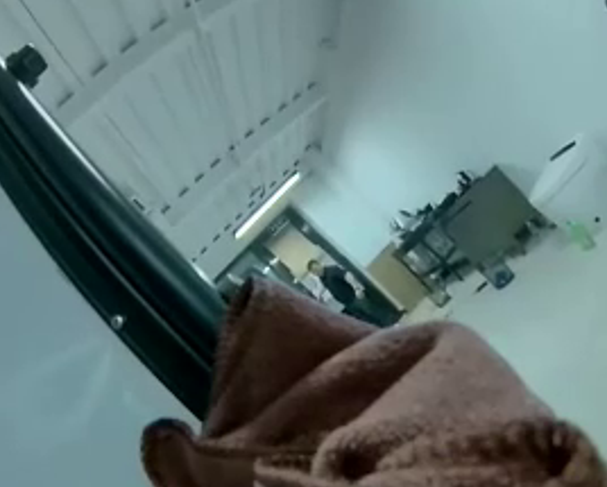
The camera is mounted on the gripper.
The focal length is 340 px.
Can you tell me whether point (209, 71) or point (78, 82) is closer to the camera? Point (78, 82)
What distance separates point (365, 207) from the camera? 4.82 m
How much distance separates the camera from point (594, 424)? 0.76 m
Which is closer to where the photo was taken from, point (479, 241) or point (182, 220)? Point (479, 241)
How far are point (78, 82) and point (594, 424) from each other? 3.00 m
